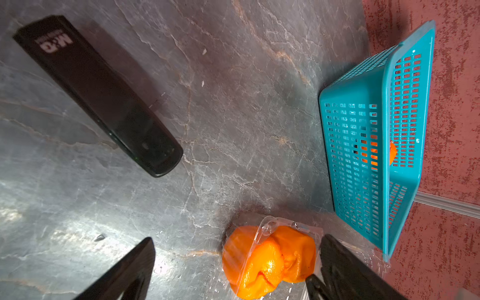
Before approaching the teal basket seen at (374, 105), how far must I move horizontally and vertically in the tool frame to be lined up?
Shift 17.7 cm right and 3.6 cm up.
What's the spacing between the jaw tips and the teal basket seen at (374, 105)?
That's about 23.9 cm.
